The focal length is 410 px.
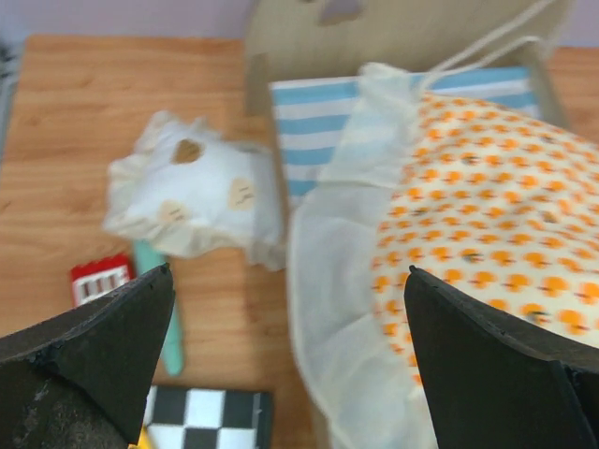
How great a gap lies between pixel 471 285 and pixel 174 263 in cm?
33.7

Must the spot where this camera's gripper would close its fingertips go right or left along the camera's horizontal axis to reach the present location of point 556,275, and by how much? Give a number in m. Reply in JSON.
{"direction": "right", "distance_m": 0.188}

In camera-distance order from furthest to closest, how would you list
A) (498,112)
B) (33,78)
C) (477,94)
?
(33,78)
(477,94)
(498,112)

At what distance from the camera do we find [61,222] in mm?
499

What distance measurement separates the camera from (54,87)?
0.562 m

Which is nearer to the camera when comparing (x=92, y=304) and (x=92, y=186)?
(x=92, y=304)

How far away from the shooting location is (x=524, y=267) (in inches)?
12.48

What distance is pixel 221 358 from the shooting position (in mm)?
466

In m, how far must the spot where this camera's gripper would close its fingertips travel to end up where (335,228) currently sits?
0.249

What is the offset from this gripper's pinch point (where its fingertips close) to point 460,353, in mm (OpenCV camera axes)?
(44, 14, -47)

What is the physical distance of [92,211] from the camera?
1.665ft

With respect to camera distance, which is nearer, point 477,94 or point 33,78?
point 477,94

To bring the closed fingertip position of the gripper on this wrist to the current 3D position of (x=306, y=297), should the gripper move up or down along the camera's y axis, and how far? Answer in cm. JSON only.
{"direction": "down", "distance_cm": 4.9}

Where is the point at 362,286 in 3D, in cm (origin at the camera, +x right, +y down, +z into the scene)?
(5.7, 5.7, 36.9)

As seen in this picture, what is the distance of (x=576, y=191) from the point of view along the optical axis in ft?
1.193

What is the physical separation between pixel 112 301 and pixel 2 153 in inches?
22.07

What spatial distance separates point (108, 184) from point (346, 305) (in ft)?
1.157

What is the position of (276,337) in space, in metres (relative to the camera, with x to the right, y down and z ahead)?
(-0.028, 0.134, 0.481)

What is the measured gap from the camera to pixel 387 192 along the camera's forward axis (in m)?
0.420

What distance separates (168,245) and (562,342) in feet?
1.424

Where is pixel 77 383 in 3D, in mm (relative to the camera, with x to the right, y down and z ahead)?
(-45, 32, 80)

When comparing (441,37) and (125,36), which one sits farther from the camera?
(125,36)

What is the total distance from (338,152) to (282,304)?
195 millimetres

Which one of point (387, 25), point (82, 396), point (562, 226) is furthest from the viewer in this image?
point (387, 25)

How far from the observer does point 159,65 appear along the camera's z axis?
59.2 centimetres

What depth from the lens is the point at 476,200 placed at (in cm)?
37.3

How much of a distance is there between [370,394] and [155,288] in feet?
0.949
